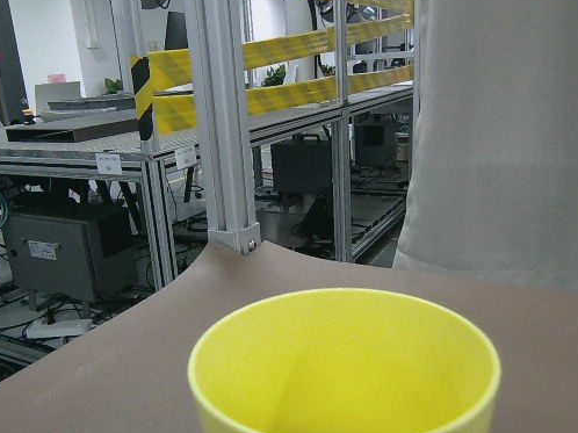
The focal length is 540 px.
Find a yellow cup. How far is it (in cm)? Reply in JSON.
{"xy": [344, 401], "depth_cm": 18.6}
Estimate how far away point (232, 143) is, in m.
0.42
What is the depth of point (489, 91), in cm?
89.2
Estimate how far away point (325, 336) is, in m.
0.18
